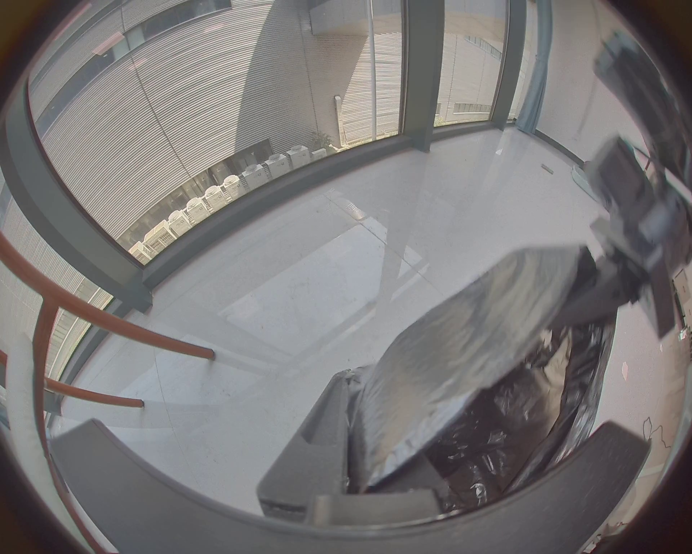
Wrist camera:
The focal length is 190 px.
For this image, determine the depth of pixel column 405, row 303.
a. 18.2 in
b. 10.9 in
a. 18.2 in

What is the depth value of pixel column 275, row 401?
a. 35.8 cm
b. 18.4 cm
a. 35.8 cm

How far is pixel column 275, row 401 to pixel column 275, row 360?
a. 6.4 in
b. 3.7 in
b. 3.7 in

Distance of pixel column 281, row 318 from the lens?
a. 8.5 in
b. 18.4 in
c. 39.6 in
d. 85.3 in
b. 18.4 in

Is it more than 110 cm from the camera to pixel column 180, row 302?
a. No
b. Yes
a. No

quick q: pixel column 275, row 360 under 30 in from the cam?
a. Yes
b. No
a. Yes

